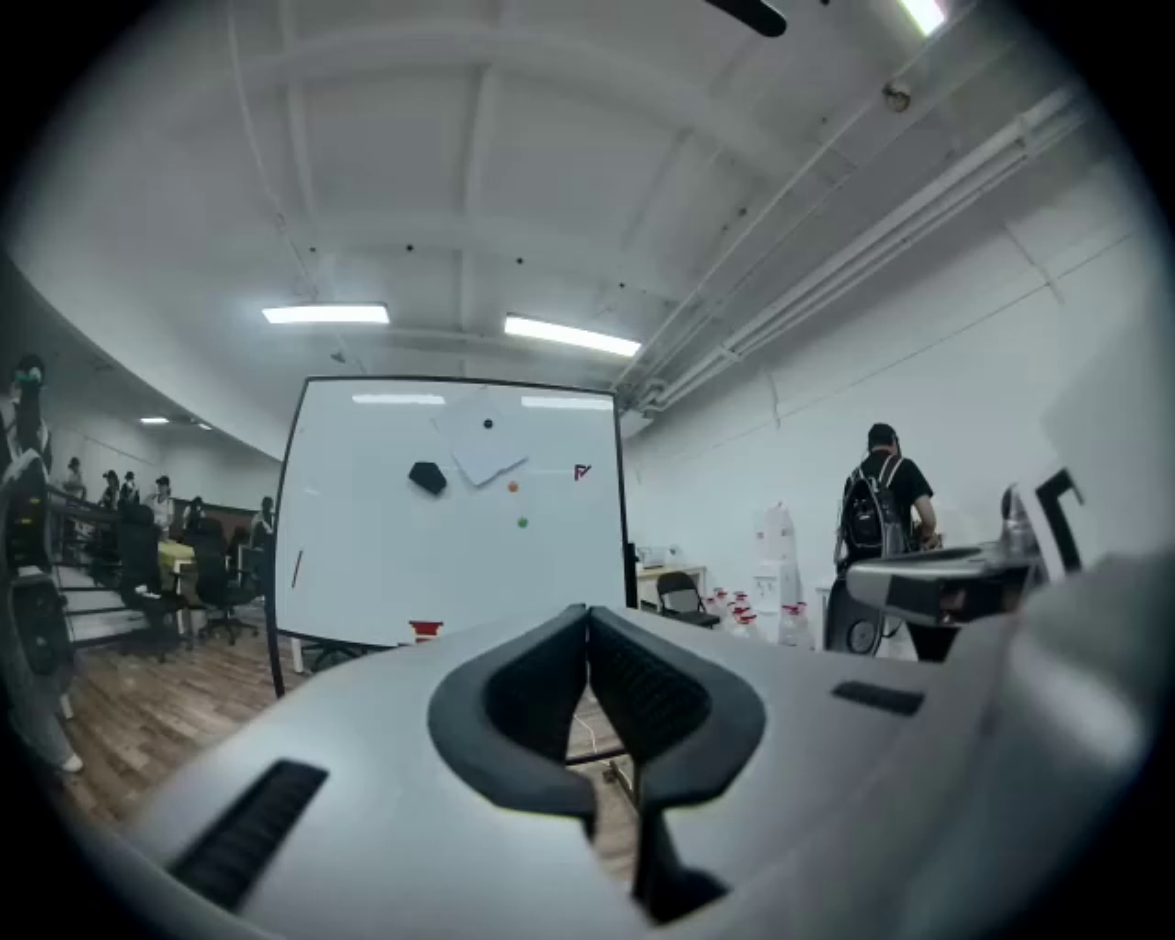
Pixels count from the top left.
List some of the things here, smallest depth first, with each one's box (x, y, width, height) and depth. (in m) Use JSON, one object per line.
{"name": "black pentagon", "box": [409, 463, 37, 33], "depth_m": 0.793}
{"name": "whiteboard", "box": [275, 378, 351, 268], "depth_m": 0.826}
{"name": "white paper sheet", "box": [433, 391, 96, 96], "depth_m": 0.901}
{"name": "ceiling light", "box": [505, 316, 136, 40], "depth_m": 2.192}
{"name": "black office chair", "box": [655, 571, 65, 57], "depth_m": 3.774}

